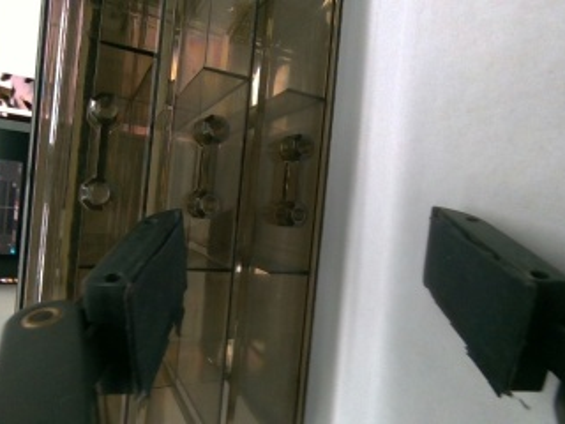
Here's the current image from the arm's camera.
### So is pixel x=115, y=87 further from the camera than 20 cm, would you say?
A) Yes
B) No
B) No

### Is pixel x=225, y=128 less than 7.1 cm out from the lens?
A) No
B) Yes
A) No

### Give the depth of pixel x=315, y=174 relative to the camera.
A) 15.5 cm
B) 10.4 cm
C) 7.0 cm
A) 15.5 cm

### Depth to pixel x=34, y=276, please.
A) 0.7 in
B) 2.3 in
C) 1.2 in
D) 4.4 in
D) 4.4 in

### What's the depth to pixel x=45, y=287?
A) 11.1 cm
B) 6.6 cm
A) 11.1 cm

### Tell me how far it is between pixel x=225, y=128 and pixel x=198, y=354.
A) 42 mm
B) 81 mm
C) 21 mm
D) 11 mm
B) 81 mm

